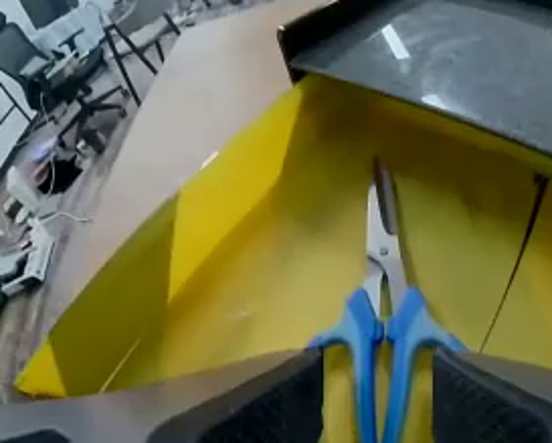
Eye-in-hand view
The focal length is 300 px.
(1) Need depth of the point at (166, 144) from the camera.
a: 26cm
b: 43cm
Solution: a
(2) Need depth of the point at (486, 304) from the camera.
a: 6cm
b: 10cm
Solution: b
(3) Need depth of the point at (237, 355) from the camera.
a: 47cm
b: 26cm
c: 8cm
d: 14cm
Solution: d
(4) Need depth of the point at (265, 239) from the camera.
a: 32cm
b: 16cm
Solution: b
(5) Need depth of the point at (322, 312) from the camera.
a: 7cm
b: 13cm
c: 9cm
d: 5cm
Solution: b
